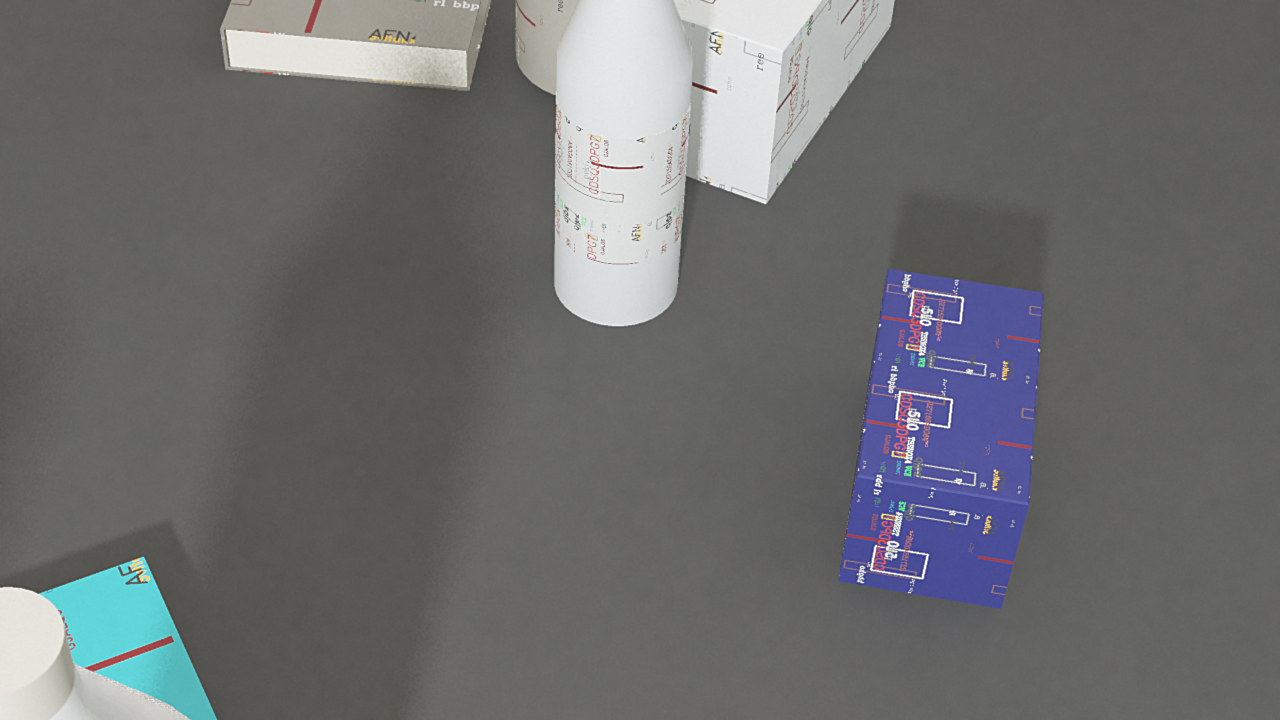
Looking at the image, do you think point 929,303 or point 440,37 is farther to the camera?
point 440,37

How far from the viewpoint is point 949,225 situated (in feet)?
3.386

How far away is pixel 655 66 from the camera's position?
87.1cm

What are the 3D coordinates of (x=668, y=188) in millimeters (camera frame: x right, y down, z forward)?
(13, -77, 923)

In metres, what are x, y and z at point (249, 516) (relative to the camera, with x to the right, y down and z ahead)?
(-0.169, 0.068, 0.883)

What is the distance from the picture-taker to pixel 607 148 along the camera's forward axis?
89.5 centimetres

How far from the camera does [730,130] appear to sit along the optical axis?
101.6cm

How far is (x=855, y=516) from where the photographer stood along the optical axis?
0.838 metres

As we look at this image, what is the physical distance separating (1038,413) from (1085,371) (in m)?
0.038

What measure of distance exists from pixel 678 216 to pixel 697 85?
9.2cm

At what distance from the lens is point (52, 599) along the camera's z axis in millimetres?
819

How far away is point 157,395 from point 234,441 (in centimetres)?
4.7

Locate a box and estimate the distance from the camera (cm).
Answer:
(945, 440), 83.6 cm

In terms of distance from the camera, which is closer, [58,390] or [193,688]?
[193,688]

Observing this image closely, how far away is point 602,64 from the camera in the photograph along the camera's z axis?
0.869 m

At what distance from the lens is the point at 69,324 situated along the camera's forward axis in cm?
96.0

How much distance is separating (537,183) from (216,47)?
206 millimetres
